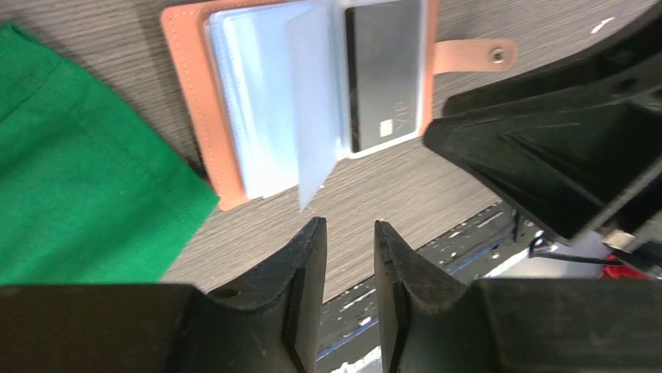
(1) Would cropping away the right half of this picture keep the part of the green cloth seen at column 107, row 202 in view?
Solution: yes
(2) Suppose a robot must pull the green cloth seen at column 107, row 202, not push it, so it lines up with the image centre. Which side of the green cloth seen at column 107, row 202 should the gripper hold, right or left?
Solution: right
